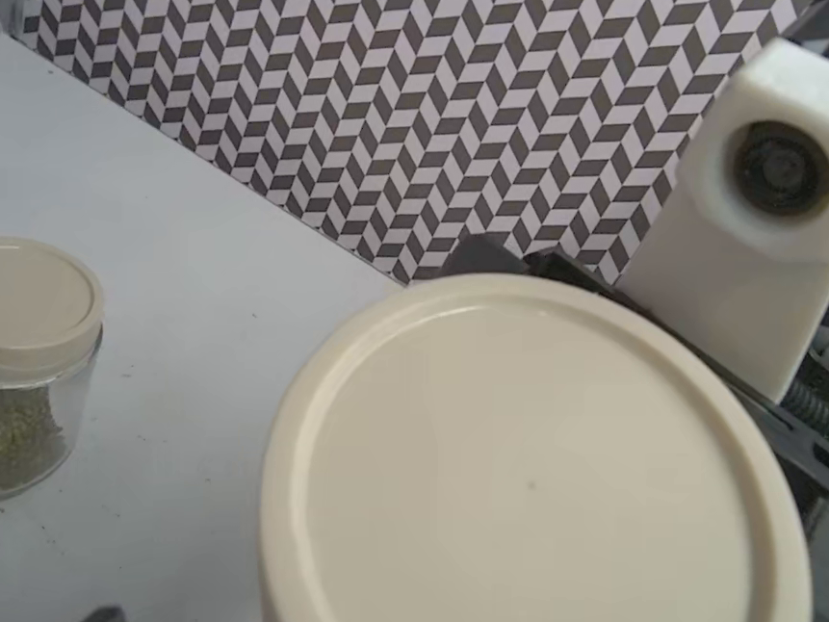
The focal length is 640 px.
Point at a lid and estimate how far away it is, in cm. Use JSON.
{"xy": [532, 541], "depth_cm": 8.2}
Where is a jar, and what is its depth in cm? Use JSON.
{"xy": [6, 312], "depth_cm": 30.1}
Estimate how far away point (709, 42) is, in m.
0.583
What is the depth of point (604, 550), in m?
0.083
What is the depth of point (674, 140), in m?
0.623
